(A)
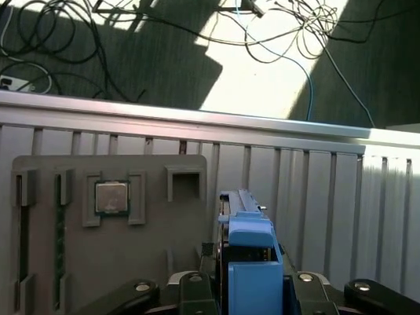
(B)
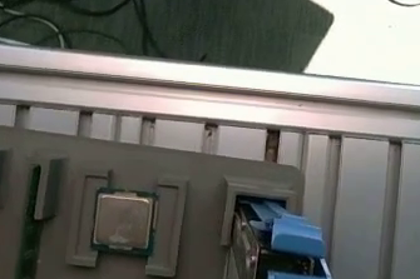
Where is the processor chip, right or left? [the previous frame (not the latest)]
Left

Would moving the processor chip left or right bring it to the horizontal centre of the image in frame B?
Right

